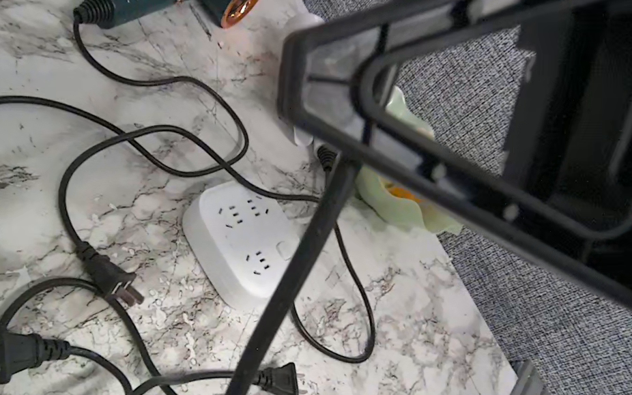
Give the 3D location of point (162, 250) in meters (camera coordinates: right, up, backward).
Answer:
(-0.116, -0.037, -0.332)

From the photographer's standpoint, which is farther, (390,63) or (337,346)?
(337,346)

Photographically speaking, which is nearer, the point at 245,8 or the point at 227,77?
the point at 227,77

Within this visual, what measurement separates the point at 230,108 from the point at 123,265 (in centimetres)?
23.4

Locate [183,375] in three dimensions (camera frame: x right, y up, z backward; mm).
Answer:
(-87, -110, -280)

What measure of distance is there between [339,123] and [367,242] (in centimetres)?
48.3

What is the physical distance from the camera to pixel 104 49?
39.9 cm

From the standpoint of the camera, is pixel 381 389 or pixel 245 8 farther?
pixel 245 8

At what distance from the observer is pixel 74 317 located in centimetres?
25.5

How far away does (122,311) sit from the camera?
0.276 metres

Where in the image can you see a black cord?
(291, 277)

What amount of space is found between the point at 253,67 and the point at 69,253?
0.355m

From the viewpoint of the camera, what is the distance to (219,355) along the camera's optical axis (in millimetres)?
321

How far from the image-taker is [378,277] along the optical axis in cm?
53.6

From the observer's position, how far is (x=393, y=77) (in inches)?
3.26

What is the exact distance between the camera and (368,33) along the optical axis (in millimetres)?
79

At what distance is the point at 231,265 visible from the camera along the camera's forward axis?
13.23 inches

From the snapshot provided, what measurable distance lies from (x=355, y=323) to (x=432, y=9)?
40.7cm
